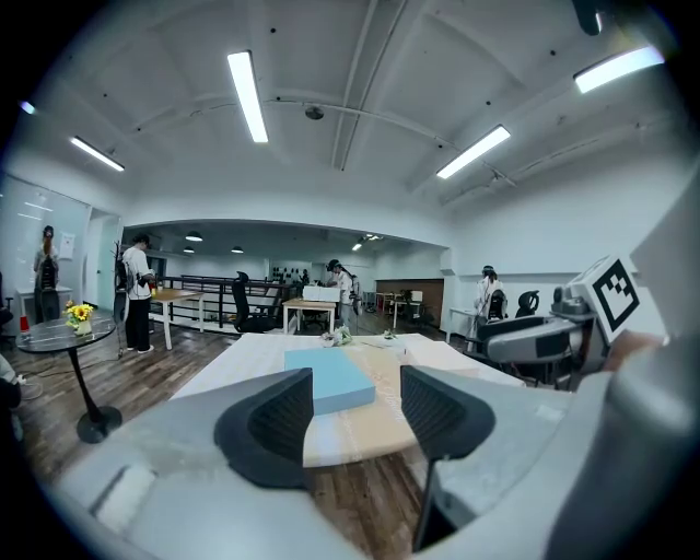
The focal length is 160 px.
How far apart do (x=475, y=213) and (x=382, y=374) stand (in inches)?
148.73

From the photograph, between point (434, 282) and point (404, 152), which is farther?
point (434, 282)

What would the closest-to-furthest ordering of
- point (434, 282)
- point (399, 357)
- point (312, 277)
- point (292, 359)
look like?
point (292, 359) < point (399, 357) < point (434, 282) < point (312, 277)

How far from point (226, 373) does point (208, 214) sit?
11.343ft

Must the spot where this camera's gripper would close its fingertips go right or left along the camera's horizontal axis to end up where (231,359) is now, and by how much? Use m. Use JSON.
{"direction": "left", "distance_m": 0.525}

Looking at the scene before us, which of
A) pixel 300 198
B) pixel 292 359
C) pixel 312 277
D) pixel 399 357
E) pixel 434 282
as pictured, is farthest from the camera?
pixel 312 277

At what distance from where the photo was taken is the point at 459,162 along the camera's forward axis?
1665mm

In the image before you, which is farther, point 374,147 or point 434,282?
point 434,282

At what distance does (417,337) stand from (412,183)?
10.884ft

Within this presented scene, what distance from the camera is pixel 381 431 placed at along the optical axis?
1.054ft

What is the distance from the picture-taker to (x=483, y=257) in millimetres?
2734

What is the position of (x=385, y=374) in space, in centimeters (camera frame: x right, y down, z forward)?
(11.9, 35.0, 61.0)

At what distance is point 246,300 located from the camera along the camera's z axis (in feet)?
7.21

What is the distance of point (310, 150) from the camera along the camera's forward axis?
2547mm

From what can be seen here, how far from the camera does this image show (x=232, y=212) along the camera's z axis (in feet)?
8.20

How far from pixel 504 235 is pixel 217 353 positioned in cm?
494.7

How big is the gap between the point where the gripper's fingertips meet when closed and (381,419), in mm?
394

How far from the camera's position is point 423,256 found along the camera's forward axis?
15.512 feet

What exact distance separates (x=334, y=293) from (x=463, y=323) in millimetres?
2888

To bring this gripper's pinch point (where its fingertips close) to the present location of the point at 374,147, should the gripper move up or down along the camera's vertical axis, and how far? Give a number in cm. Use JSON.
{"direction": "up", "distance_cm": 244.6}

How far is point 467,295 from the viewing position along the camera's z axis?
3.19 metres

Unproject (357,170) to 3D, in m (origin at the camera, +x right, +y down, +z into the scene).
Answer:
(0.033, -2.390, 2.976)

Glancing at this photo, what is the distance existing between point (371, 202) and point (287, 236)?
10.670 feet

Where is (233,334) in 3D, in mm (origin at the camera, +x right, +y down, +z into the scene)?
(-2270, 883, 2621)

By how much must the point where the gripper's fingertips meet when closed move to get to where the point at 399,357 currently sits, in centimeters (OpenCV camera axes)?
(21.3, 29.8, 66.7)

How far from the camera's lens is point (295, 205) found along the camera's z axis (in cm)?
276.3

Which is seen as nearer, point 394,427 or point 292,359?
point 394,427
